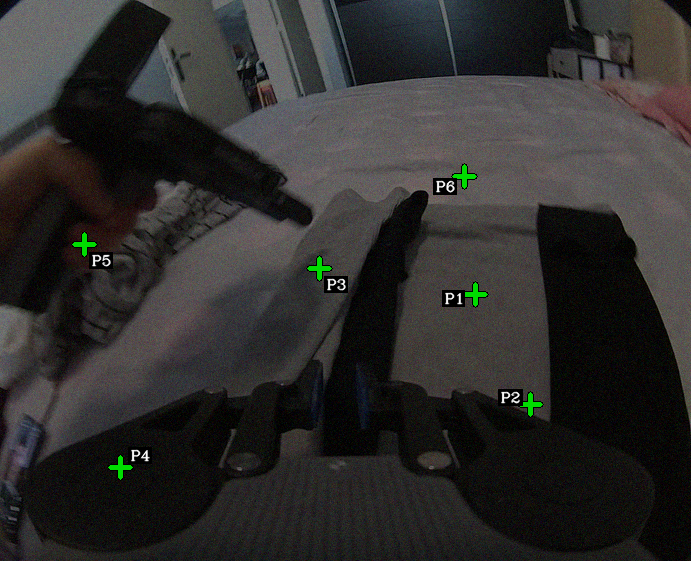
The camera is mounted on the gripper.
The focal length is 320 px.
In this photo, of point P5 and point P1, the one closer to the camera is point P5.
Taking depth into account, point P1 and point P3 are 4.4 inches apart.
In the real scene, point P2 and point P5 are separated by 10.1 inches, point to point.
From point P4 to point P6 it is 15.9 inches.
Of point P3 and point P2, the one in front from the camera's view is point P2.
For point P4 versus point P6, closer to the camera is point P4.
